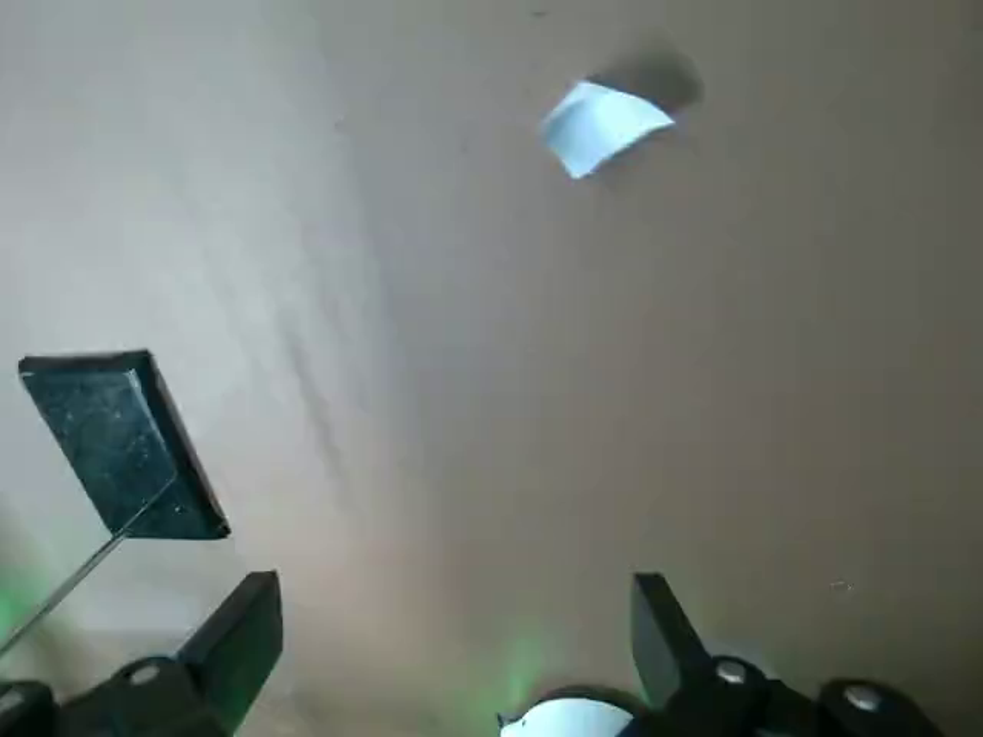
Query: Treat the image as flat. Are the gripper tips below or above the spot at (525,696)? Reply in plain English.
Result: The gripper tips appear above the spot at (525,696) in the image.
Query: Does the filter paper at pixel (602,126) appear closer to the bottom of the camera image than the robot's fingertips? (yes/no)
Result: No.
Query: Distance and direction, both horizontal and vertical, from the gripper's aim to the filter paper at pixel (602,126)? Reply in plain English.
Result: About 7 cm right and 18 cm up.
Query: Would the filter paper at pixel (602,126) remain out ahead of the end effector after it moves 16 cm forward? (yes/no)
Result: Yes
